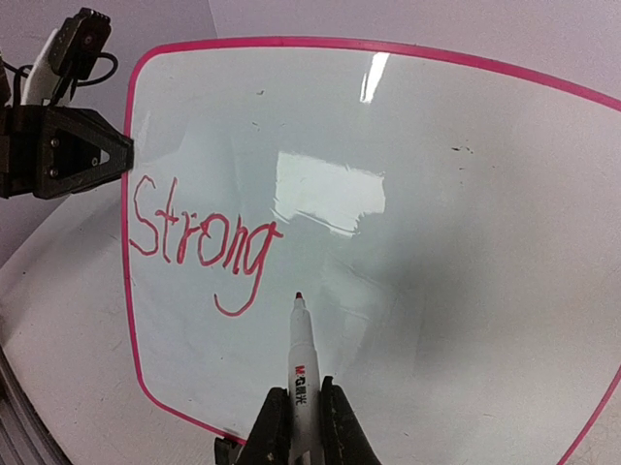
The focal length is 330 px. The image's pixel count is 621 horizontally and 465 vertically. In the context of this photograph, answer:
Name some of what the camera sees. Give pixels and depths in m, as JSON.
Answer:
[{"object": "whiteboard", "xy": [437, 243], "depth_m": 0.161}, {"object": "marker", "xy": [302, 368], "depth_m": 0.095}]

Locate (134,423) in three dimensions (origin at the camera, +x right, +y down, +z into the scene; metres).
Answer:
(-0.169, 0.192, 0.266)

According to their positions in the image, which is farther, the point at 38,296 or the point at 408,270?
the point at 38,296

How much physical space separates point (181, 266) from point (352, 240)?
0.372 feet

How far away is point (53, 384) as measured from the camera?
295mm

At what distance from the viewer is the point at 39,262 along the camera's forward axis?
433mm

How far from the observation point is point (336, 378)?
0.19 metres

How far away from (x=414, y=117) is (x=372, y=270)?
8.2cm

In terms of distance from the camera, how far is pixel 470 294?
0.16m

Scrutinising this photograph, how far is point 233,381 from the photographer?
8.57 inches

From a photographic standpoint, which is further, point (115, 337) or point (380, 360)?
point (115, 337)

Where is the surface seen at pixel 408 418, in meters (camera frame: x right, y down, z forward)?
(0.067, 0.119, 0.184)

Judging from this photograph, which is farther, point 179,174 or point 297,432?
point 179,174

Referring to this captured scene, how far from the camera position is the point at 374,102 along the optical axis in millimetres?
156

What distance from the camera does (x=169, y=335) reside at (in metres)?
0.23

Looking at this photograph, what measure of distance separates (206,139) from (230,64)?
0.05 meters

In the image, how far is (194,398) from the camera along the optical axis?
9.23 inches

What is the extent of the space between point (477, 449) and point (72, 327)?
0.45 m
